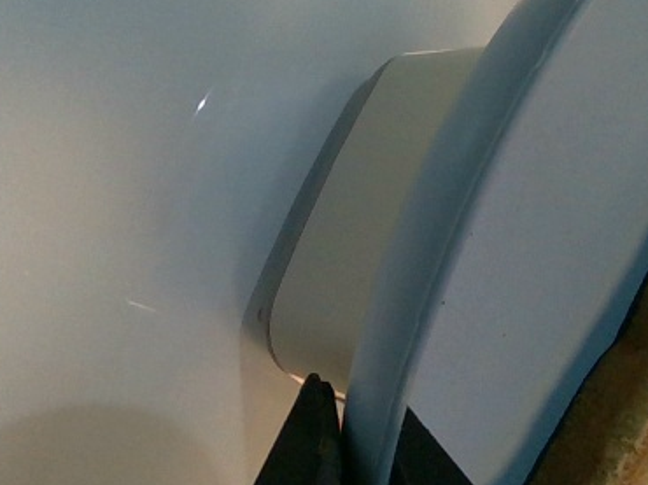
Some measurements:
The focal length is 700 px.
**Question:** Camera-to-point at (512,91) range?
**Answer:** Roughly 8.0 centimeters from the viewpoint.

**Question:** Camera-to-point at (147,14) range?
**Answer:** Roughly 39.0 centimeters from the viewpoint.

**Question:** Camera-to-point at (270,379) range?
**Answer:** Roughly 47.3 centimeters from the viewpoint.

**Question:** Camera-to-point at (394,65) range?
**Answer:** Roughly 49.2 centimeters from the viewpoint.

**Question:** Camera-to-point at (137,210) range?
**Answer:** Roughly 39.6 centimeters from the viewpoint.

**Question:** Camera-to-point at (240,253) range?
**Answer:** Roughly 44.7 centimeters from the viewpoint.

